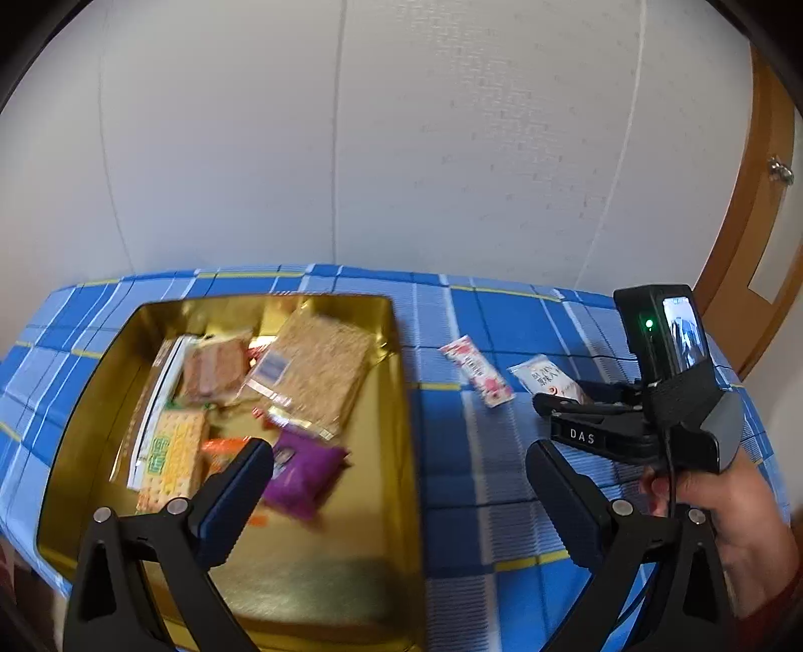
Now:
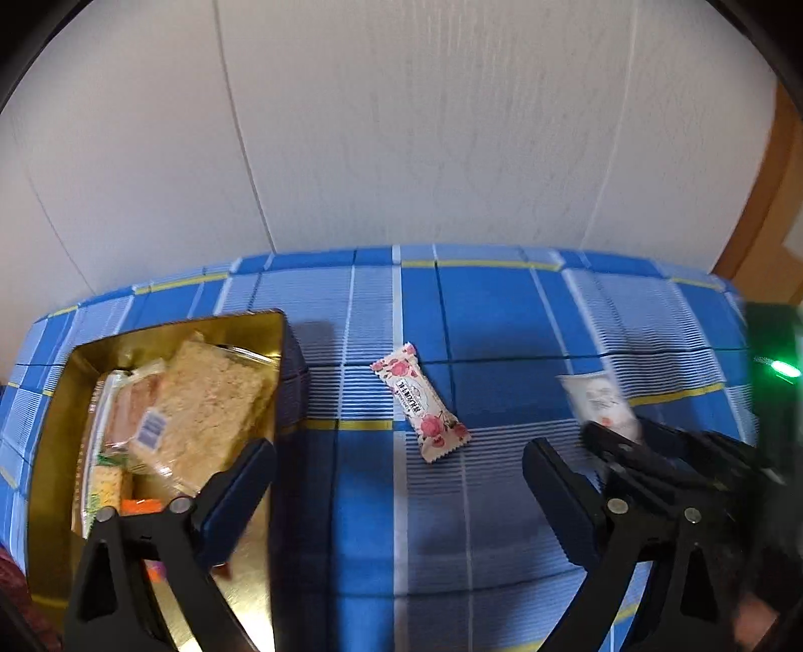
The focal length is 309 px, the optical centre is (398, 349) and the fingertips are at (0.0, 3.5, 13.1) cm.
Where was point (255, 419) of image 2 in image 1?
[364, 369]
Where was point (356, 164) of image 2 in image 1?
[421, 207]
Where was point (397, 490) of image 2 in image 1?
[470, 427]
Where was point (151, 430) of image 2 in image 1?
[273, 367]
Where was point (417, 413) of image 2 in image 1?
[480, 376]
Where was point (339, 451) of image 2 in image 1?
[422, 402]
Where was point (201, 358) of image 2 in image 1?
[312, 321]
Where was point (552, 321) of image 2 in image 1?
[557, 333]
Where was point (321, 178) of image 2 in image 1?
[392, 213]
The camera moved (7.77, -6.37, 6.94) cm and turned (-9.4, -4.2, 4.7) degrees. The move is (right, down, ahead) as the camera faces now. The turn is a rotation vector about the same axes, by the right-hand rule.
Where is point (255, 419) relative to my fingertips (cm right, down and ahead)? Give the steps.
Same point in image 1: (364, 369)
Lens distortion: too large to triangulate
Depth ≈ 16.8 cm
Right of the camera ≈ -8.6 cm
Down from the camera ≈ 4.2 cm
Offset = (right, down, depth) - fingertips = (-8.6, 4.2, 16.8) - (0.0, 3.5, 13.1) = (-8.6, 0.7, 3.7) cm
Between the fingers? no
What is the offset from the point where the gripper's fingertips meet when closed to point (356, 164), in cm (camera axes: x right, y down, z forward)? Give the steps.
Same point in image 1: (421, 207)
Lens distortion: too large to triangulate
Depth ≈ 26.4 cm
Right of the camera ≈ -4.2 cm
Down from the camera ≈ -18.3 cm
Offset = (right, down, depth) - fingertips = (-4.2, -18.3, 26.4) - (0.0, 3.5, 13.1) = (-4.2, -21.8, 13.3) cm
Between the fingers? no
